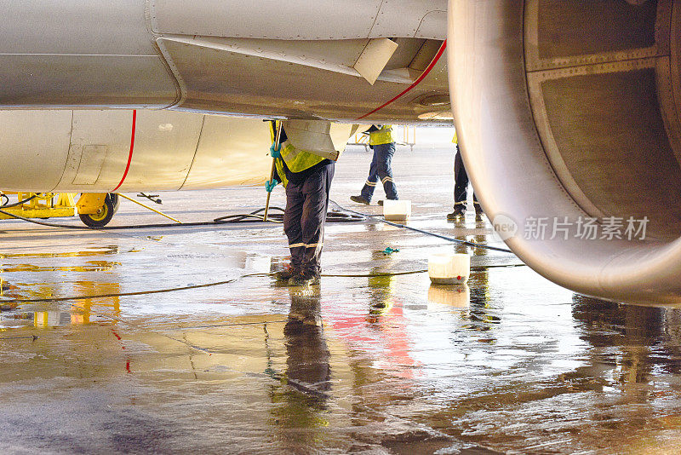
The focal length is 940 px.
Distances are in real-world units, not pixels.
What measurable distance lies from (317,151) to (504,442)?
3.48 m

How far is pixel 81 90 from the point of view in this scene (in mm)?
4375

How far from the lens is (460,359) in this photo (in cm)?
474

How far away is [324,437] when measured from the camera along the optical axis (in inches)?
135

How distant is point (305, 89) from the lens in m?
4.73

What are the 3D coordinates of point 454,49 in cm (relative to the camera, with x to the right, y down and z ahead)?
(39, -61, 324)

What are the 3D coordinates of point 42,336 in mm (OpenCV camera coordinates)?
(-1685, 618, 5289)

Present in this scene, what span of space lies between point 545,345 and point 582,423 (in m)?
1.45

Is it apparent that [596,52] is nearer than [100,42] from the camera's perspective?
Yes

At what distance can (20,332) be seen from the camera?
5414 millimetres

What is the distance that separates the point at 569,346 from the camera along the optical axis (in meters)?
5.06

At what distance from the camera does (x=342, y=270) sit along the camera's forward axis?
319 inches

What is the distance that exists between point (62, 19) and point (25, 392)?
1628 mm

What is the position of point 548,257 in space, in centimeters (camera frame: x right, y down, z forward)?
(67, 10, 300)

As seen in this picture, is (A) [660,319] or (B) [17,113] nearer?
(A) [660,319]

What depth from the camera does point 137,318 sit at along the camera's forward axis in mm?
5895

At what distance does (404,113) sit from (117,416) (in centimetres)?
251

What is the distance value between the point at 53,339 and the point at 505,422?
108 inches

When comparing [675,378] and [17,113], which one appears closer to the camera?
[675,378]

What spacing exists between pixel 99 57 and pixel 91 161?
228 inches

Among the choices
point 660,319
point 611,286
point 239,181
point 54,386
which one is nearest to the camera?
point 611,286

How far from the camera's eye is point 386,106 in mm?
5152

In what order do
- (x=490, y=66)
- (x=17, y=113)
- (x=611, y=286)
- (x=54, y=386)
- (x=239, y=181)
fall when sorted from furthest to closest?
(x=239, y=181) > (x=17, y=113) > (x=54, y=386) > (x=490, y=66) > (x=611, y=286)
